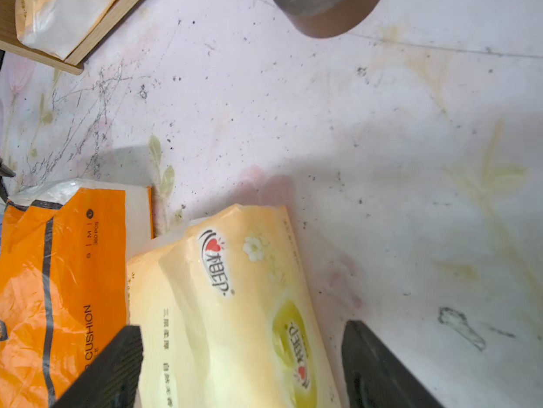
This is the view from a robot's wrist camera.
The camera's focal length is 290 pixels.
Query: hmm, the grey tape roll at column 326, row 8... left of my hand or right?
Result: right
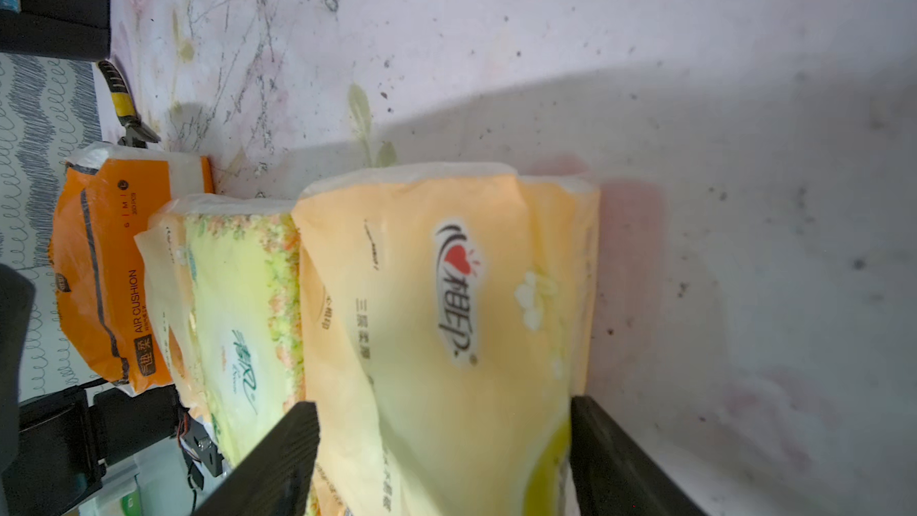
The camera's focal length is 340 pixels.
Query: hmm, the orange-cream pack at column 121, row 182... left of my hand or right?
Result: left
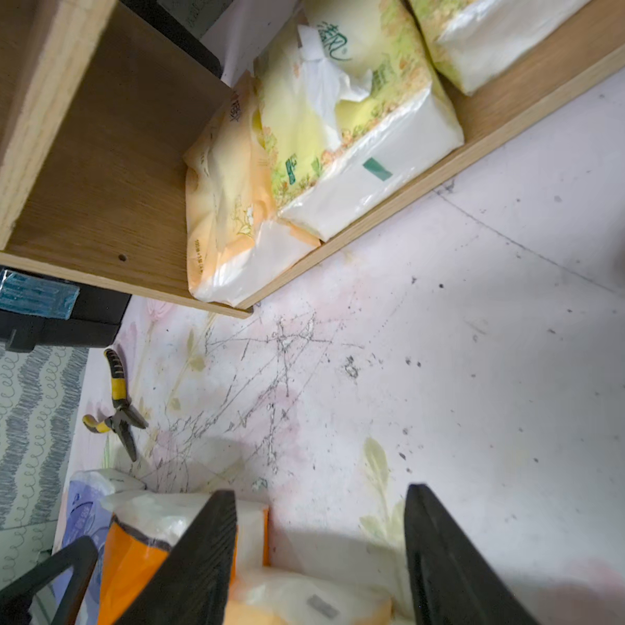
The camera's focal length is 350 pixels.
Query: hmm, the cream-and-orange plastic-wrapped tissue pack at column 361, row 124... left of my hand or right?
Result: right
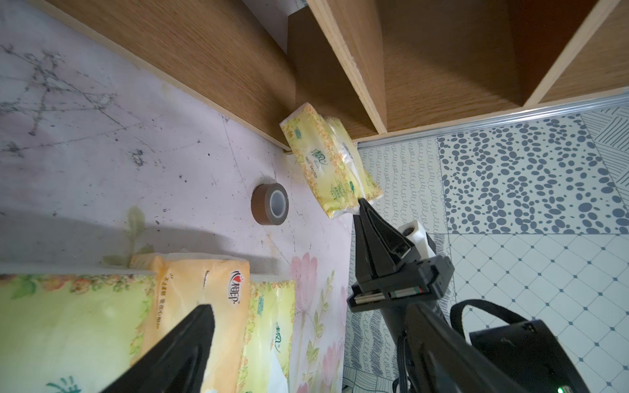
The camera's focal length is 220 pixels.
Query: hmm, the tape roll at column 269, row 198... left of my hand or right?
Result: left
